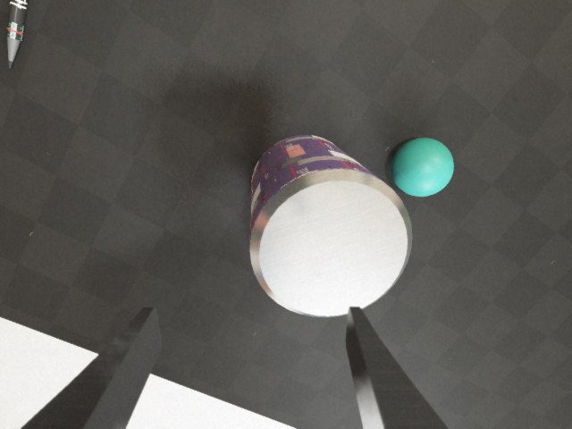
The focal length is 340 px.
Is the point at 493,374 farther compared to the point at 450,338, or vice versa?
the point at 493,374

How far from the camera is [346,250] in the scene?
5.96 inches

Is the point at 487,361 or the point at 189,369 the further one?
the point at 487,361

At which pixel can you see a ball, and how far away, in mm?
(422,167), 217 mm

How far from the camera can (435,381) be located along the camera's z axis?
1.104 feet

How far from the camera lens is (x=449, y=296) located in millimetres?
302

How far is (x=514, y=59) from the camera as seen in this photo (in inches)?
9.27

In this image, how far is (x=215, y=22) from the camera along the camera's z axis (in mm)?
212

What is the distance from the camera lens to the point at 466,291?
0.302 m

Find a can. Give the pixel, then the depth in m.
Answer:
(324, 229), 0.147 m

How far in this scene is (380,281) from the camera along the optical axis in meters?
0.159

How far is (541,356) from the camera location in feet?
1.106

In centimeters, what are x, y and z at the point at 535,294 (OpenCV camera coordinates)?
(22.5, 7.2, 30.9)

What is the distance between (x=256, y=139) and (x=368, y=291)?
0.433ft

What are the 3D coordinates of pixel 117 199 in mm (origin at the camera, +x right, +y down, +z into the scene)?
(-120, -11, 246)

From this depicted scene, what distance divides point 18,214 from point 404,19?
0.965 feet

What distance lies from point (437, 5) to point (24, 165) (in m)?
0.291

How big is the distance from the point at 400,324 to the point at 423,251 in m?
0.073

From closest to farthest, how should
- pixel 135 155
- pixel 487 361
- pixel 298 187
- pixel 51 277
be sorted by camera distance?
pixel 298 187
pixel 135 155
pixel 51 277
pixel 487 361
